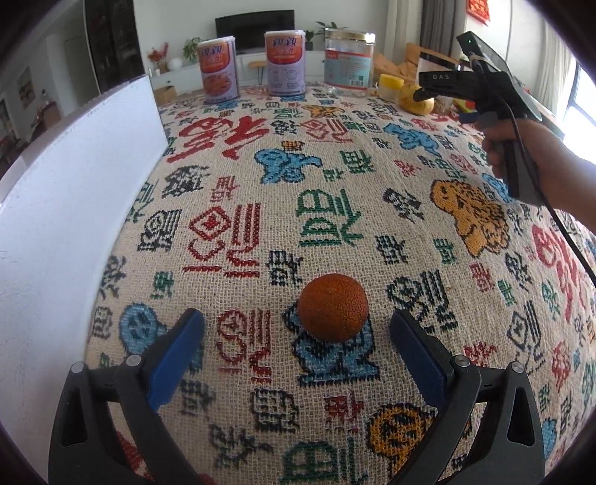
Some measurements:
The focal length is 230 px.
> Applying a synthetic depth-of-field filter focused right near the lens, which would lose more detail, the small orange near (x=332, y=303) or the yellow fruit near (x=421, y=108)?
the yellow fruit
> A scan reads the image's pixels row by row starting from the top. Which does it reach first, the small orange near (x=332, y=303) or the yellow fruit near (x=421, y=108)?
the yellow fruit
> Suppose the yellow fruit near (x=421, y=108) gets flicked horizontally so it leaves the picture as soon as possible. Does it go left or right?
right
